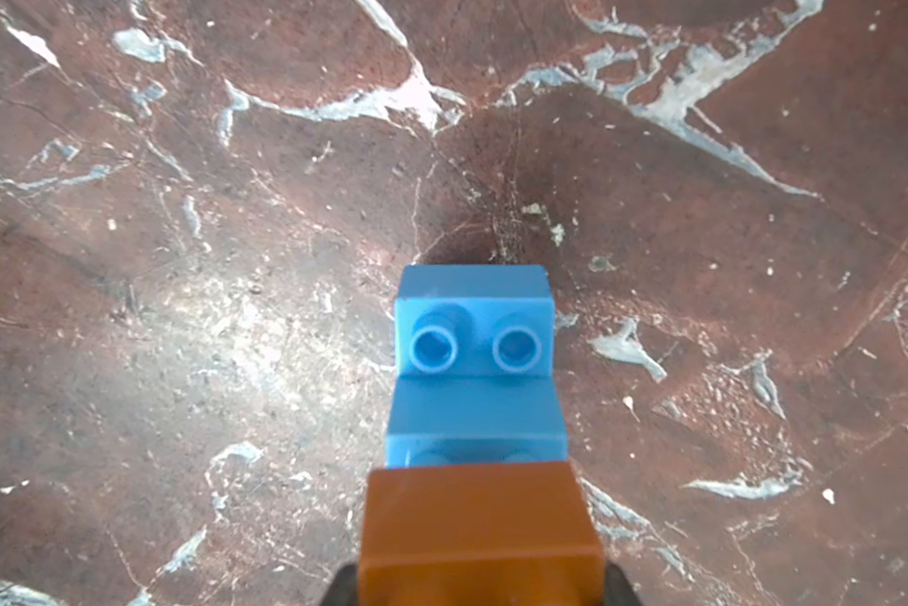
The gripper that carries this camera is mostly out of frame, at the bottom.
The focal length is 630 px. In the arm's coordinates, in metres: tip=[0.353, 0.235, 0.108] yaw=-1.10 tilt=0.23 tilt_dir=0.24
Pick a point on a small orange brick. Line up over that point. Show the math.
Small orange brick: pixel (481, 560)
Spot straight below the gripper: (478, 594)
Offset right in the picture ~ -0.001 m
Offset up in the picture ~ 0.015 m
Picture right, in the arm's axes = (cos(yaw), sin(yaw)) = (cos(-1.10), sin(-1.10)) = (0.454, -0.891)
Picture up, in the arm's axes = (-sin(yaw), cos(yaw)) = (0.891, 0.454)
Move = offset right * picture right + offset up * picture up = -0.001 * (0.454, -0.891) + 0.015 * (0.891, 0.454) = (0.013, 0.008) m
New position = tip + move = (0.353, 0.235) + (0.013, 0.008) = (0.366, 0.243) m
Distance to move = sqrt(0.013**2 + 0.008**2) = 0.015 m
Lined up before the move (within 0.02 m)? 0.015 < 0.02, so yes
